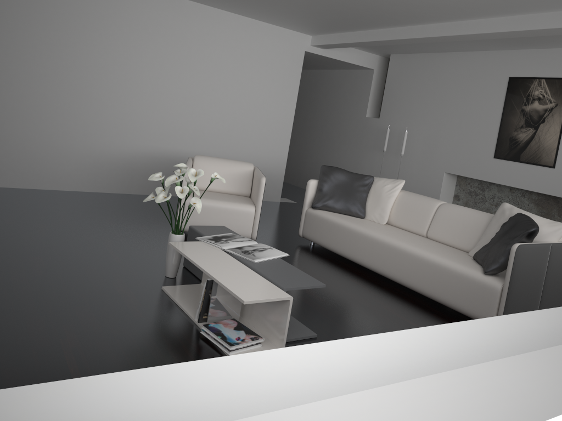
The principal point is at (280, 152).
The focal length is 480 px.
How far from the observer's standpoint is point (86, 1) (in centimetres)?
542

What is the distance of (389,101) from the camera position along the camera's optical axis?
24.6ft

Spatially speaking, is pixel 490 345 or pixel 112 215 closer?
pixel 490 345

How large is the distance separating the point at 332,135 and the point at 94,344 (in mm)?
6617

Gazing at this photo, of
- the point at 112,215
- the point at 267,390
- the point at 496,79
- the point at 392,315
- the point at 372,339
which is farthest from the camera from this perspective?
the point at 496,79

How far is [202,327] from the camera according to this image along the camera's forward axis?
8.54 ft

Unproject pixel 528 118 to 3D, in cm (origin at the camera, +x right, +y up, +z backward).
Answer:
(287, 40, -561)

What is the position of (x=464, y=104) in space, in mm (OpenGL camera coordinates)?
(2410, 627, -6362)

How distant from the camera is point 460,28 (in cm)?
493

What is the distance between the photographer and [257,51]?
6.66 meters

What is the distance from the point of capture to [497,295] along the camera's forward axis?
3209 mm

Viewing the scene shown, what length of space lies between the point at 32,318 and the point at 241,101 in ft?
14.8

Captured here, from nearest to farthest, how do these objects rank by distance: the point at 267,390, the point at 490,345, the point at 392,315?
the point at 267,390, the point at 490,345, the point at 392,315

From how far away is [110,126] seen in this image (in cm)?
575

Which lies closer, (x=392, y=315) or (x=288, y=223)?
(x=392, y=315)

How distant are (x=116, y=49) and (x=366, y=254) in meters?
3.70

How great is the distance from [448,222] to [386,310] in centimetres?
121

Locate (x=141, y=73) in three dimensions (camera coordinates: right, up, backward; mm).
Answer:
(-1693, 957, -5858)

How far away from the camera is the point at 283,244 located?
4.76 meters

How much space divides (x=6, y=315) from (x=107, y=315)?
1.60 feet

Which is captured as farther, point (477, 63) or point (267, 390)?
point (477, 63)

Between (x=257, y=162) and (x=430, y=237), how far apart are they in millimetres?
3132

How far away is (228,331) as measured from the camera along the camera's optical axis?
257cm
